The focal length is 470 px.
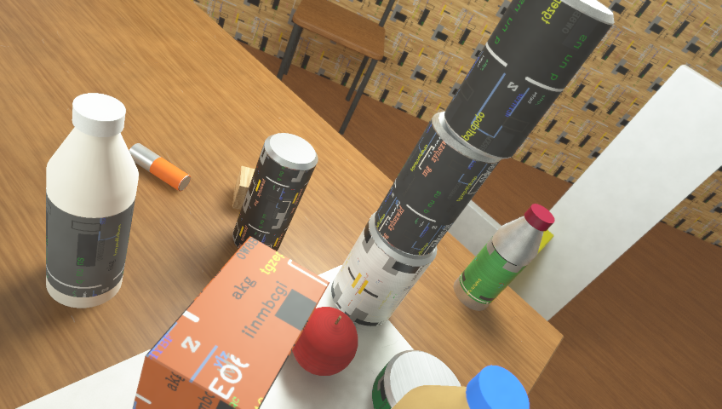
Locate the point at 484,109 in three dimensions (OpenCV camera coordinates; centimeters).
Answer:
(9.0, -6.9, 34.5)

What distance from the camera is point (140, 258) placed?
453 millimetres

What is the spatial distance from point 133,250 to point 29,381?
0.14m

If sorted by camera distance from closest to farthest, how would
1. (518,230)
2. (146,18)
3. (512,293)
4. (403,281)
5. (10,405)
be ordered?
(10,405) → (403,281) → (518,230) → (512,293) → (146,18)

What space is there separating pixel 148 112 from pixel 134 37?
0.19 meters

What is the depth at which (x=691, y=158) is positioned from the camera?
127.5 cm

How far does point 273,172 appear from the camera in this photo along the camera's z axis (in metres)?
0.44

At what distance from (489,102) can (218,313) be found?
0.23 metres

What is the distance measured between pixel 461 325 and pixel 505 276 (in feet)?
0.25

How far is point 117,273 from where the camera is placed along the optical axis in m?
0.40

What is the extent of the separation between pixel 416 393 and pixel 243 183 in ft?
1.07

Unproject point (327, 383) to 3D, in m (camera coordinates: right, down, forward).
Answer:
(-0.031, 0.164, 0.436)

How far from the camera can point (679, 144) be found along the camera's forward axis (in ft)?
4.21

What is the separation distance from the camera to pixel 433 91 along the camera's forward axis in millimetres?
2832

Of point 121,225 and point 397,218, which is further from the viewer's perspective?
point 397,218

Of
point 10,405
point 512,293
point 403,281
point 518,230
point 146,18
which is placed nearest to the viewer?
point 10,405

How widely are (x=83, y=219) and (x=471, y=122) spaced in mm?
286

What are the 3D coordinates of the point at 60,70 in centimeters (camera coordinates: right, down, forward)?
(-38.2, -17.0, 60.3)

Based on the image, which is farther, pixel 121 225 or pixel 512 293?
pixel 512 293

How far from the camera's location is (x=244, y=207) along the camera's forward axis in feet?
1.58

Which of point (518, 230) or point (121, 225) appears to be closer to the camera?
point (121, 225)

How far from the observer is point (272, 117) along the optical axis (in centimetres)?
72.3

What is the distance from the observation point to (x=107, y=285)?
393 millimetres
